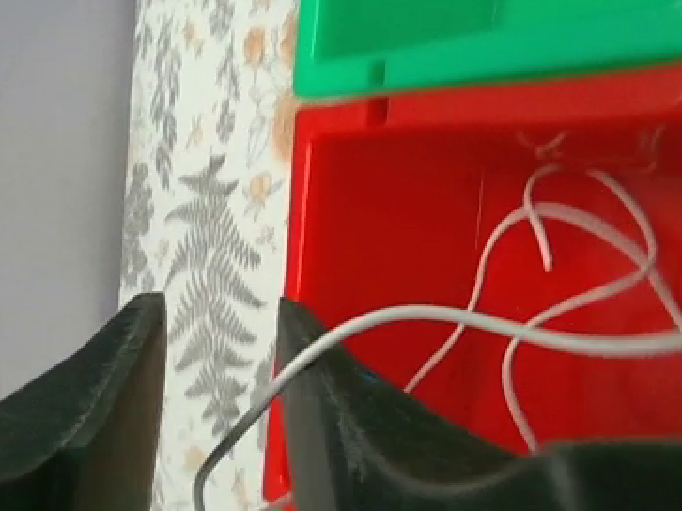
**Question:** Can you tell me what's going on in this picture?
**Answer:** A dark two-fingered gripper is over a red bin with white cord in it, next to a green bin on a botanical-print surface.

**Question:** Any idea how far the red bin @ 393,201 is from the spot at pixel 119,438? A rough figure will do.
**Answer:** 16 cm

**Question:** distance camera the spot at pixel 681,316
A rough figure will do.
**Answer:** 21 cm

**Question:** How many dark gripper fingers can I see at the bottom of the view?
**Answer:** Two.

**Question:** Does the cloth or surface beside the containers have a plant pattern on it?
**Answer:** Yes, ferns and flowers.

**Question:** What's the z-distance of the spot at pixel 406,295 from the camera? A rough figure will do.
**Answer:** 24 cm

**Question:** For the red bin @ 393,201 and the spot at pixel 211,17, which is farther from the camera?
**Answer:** the spot at pixel 211,17

